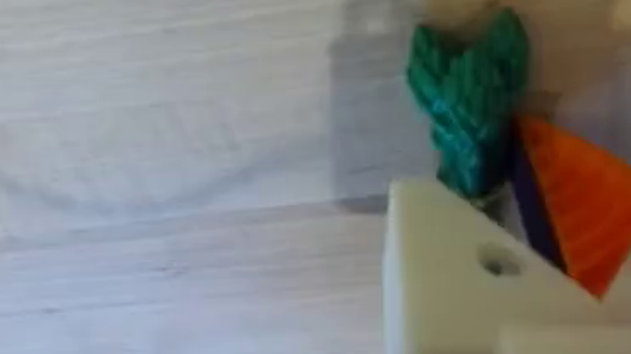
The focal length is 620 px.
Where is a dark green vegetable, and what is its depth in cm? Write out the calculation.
Position in the image: (471, 96)
Endpoints: (465, 47), (493, 189)
Size in the image = sqrt((493 - 465)^2 + (189 - 47)^2) = 145 px
Actual size ≈ 4.5 cm
Depth = focal length * actual size / size in the image = 620 * 4.5 / 145 = 19.2 cm
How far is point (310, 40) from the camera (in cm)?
18.2
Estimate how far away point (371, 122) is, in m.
0.197
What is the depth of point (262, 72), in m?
0.187
